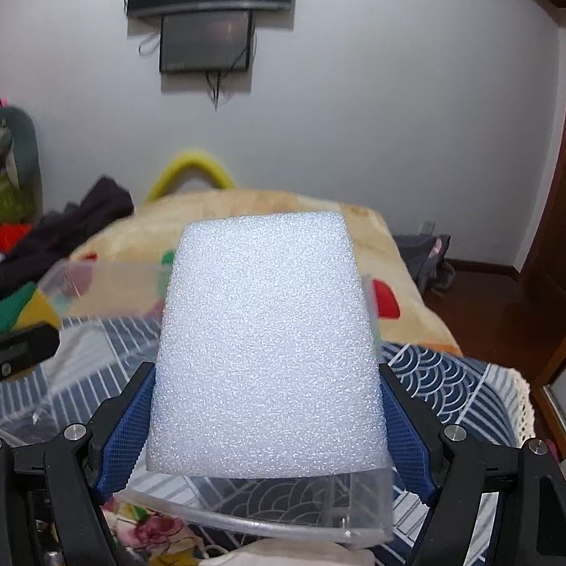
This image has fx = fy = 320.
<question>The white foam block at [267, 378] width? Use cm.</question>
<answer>About 7.5 cm across.</answer>
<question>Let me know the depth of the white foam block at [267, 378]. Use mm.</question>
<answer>It's 99 mm away.</answer>
